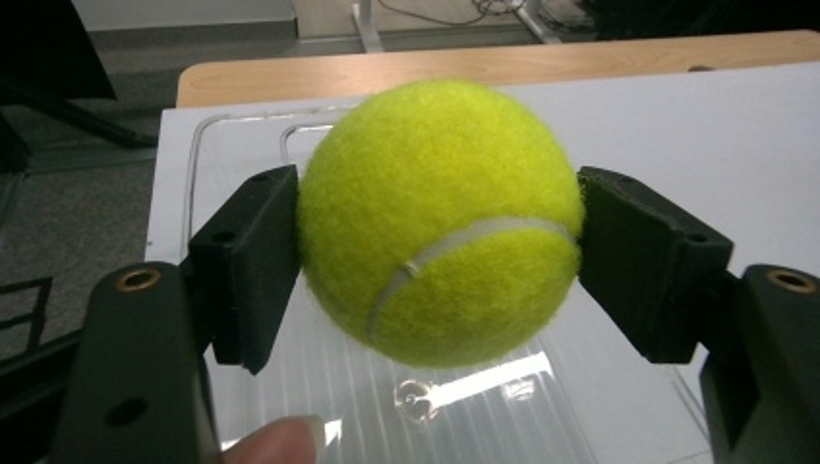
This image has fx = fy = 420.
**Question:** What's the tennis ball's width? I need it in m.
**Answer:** roughly 0.055 metres

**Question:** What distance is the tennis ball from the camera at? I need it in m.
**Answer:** roughly 0.066 metres

